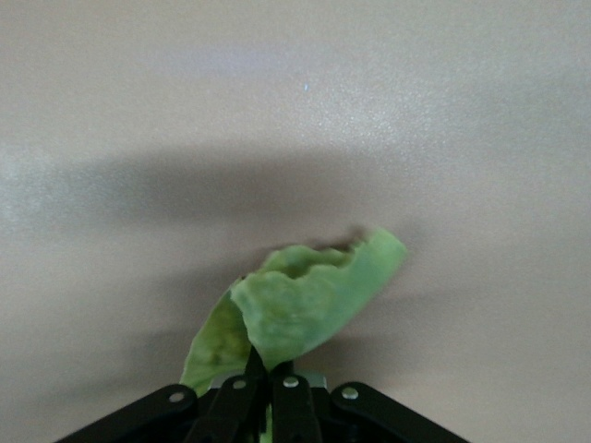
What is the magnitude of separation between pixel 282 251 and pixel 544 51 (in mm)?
128

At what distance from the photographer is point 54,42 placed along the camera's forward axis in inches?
5.42

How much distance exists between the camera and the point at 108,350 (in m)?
0.16

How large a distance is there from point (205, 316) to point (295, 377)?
0.06 meters

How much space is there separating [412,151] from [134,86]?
11.4 centimetres

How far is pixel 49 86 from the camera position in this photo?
141 mm

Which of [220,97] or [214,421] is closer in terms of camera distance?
[214,421]

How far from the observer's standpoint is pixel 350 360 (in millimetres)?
160

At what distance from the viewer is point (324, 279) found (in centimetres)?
13.8

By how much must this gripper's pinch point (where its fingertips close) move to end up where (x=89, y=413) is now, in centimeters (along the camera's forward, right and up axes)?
(0.2, -8.7, -2.9)

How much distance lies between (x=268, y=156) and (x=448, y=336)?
0.11 metres

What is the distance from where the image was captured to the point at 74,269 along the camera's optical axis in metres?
0.15

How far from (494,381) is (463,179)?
0.09 metres

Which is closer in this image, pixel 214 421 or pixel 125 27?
pixel 214 421

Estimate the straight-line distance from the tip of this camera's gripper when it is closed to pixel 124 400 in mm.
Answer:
73

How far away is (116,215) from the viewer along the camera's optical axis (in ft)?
0.49

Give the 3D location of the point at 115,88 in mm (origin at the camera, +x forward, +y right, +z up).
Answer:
(141, -72, 54)

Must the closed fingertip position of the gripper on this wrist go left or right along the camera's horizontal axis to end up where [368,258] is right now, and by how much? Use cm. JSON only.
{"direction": "right", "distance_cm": 3.9}

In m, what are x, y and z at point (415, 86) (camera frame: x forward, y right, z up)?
(0.139, 0.046, 0.054)

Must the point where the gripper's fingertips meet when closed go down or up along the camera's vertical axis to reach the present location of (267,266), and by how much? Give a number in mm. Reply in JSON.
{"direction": "up", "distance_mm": 42}

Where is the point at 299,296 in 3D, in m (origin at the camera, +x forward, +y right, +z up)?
(0.135, 0.001, -0.028)

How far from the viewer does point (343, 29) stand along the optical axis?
0.14 metres

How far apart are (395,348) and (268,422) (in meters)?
0.07

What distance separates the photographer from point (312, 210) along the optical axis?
14.8 centimetres

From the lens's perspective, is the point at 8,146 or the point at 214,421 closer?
the point at 214,421
